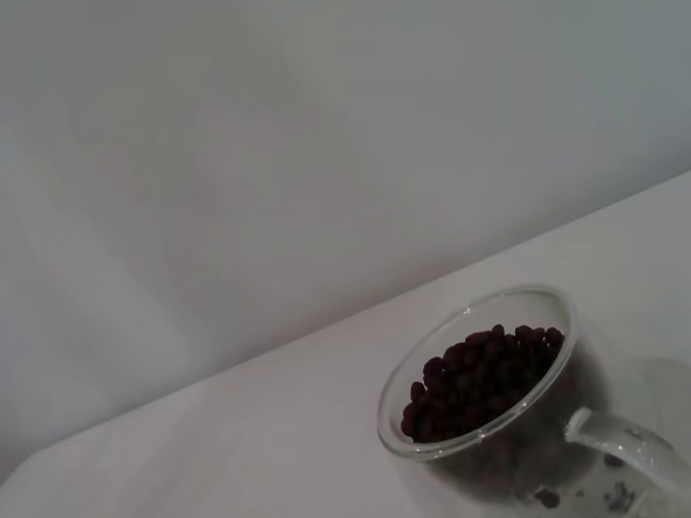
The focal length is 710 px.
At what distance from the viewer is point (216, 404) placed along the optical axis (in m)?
0.640

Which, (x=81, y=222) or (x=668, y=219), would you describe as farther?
(x=81, y=222)

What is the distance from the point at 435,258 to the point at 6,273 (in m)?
0.429

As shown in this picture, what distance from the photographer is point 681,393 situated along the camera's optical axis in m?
0.297

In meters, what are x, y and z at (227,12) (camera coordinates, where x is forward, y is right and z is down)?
(0.486, -0.080, -0.167)

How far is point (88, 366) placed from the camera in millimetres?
759

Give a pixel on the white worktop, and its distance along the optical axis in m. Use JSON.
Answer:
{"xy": [207, 462], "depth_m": 0.556}

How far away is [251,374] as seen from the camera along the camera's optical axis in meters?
0.640

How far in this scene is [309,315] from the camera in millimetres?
630

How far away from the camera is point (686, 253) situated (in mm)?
367

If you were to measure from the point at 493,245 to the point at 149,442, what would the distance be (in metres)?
0.381

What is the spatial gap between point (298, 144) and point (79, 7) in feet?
0.596

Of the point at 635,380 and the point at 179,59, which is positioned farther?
the point at 179,59

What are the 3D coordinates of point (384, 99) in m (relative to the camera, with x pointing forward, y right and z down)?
(0.490, 0.027, -0.110)

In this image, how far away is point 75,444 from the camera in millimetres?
837

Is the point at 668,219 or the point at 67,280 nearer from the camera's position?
the point at 668,219

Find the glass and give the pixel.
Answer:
(499,386)

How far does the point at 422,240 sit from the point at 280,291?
145 mm

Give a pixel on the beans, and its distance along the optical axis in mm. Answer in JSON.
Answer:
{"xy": [476, 374], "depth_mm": 269}

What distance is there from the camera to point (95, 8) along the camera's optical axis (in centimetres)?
51.3
